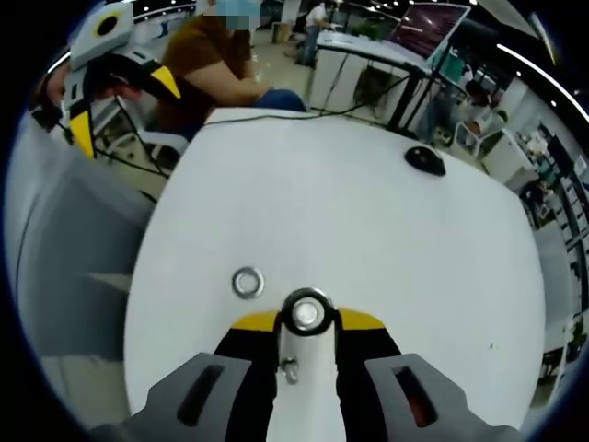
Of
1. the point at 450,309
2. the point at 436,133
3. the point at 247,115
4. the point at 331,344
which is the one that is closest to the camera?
the point at 331,344

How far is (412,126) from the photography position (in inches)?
62.31

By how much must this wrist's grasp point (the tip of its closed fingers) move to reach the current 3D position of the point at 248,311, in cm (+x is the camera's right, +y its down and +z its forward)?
(-6.1, 3.1, 6.4)

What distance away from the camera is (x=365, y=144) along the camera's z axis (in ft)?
1.14

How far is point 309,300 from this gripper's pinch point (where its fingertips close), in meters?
0.01

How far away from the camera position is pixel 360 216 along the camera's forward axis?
10.38 inches

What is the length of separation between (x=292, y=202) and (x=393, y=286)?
17.4cm

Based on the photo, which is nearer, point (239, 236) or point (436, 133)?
point (239, 236)

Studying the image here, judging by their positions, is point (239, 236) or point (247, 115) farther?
point (247, 115)

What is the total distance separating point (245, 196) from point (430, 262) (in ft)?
0.94

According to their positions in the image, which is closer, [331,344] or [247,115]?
[331,344]

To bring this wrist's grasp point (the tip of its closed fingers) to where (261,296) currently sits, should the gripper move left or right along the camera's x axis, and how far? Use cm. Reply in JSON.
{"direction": "left", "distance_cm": 4.7}

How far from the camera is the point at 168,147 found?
18.75 inches

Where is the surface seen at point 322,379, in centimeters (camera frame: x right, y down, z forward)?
(2.3, 16.6, 16.1)

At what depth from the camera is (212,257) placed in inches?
8.36

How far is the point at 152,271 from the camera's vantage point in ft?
0.62

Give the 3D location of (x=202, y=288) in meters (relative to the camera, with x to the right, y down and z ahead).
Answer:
(-0.112, 0.072, 0.193)

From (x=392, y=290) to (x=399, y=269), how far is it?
32mm

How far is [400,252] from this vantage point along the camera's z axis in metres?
0.24

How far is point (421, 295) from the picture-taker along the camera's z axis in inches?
8.54

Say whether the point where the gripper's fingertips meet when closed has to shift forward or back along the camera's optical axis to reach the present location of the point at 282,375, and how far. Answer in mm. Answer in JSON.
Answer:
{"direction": "forward", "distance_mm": 35}

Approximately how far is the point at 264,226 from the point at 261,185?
0.213ft

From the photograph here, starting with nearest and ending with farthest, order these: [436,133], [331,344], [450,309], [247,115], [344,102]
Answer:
[331,344] < [450,309] < [247,115] < [436,133] < [344,102]

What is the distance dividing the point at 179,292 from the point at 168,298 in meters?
0.02

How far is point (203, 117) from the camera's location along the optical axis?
1.620ft

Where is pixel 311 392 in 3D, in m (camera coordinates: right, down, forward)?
(0.011, 0.180, 0.152)

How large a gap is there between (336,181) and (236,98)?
40.4cm
